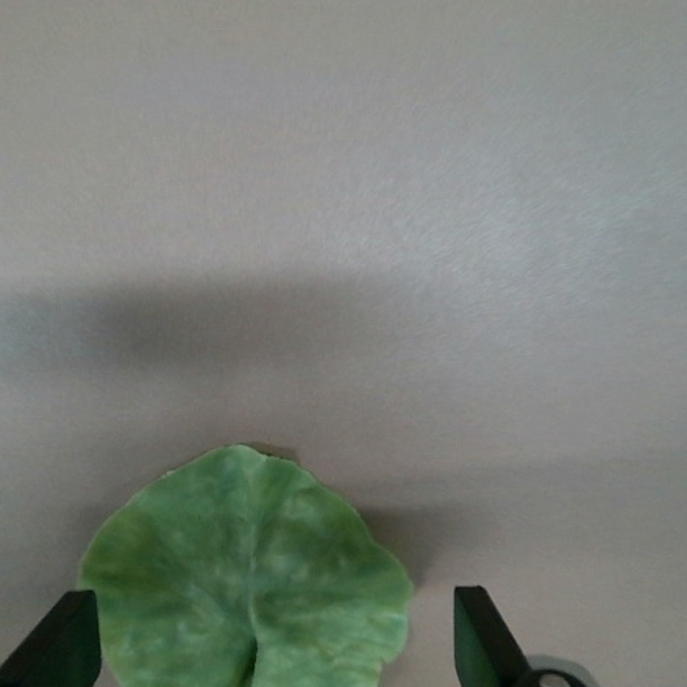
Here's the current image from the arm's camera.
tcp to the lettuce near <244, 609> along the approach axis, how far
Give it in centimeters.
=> Around 5.2cm forward.
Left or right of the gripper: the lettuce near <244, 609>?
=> Pretty sure it's left.
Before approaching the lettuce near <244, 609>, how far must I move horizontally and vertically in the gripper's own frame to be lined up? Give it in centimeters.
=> Go 1.5cm left and 3.1cm down.
